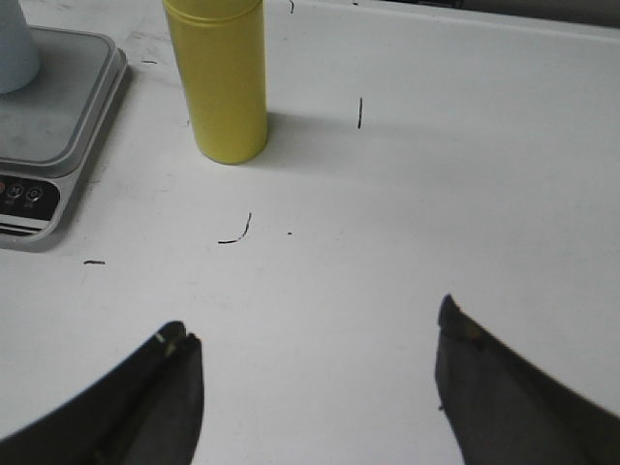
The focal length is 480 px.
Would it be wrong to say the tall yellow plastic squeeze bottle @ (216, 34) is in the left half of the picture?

No.

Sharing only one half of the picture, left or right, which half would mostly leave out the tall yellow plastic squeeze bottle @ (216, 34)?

Right.

